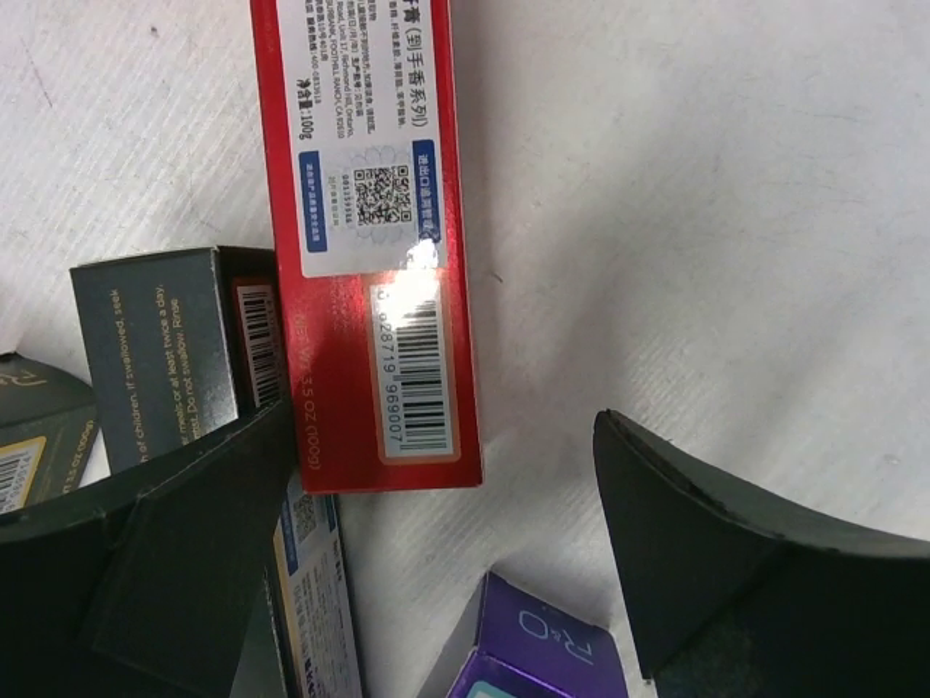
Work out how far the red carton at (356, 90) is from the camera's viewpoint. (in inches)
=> Somewhere near 5.3 inches.
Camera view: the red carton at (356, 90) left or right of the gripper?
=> Going by the photo, left.
